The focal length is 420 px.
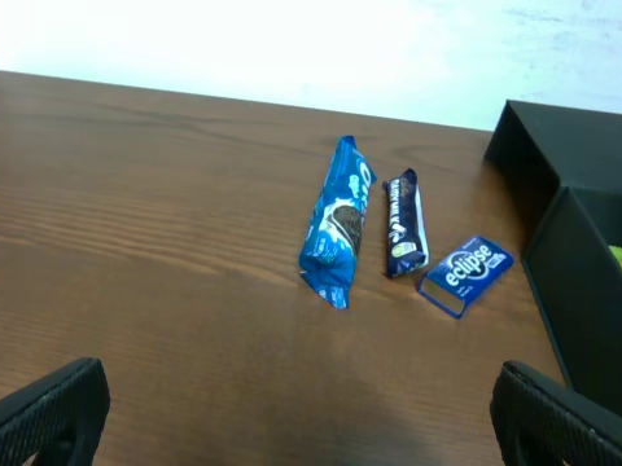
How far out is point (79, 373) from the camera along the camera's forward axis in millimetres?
83

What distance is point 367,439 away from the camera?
9.51 inches

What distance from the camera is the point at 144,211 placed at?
1.256 ft

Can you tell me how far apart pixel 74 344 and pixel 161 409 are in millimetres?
79

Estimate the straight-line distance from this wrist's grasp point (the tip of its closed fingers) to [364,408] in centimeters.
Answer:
18.1

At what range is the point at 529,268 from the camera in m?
0.363

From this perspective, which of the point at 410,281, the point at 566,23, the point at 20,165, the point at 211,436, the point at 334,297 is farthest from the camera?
the point at 566,23

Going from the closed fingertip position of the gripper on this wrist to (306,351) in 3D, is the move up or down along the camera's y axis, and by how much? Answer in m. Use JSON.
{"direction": "down", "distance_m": 0.046}

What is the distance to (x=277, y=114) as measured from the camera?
57.7 cm

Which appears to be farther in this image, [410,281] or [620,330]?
[410,281]

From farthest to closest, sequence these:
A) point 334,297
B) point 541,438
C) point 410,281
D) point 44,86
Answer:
1. point 44,86
2. point 410,281
3. point 334,297
4. point 541,438

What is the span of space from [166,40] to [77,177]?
0.285m

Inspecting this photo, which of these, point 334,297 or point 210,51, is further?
point 210,51

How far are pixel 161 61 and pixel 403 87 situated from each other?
356mm

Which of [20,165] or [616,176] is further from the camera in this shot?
[20,165]

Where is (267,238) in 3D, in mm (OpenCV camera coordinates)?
(-38, 5, 369)

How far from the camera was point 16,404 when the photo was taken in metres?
0.068

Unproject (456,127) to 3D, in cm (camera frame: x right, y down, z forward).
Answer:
(20.3, -14.8, 59.4)

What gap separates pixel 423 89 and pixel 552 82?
17.2 centimetres

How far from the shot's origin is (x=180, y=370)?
0.263m

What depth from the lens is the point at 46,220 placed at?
0.361m

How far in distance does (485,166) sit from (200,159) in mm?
336

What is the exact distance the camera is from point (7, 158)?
17.03 inches

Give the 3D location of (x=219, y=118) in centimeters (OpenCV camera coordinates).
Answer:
(-12.1, -15.2, 55.4)

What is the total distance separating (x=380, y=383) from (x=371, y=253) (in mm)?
126

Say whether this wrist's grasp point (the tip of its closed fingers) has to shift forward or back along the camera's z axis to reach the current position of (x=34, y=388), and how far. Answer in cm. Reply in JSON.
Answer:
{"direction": "back", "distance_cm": 2.1}

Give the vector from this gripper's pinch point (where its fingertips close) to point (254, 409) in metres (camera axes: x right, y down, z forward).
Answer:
(-0.030, 0.071, 0.154)
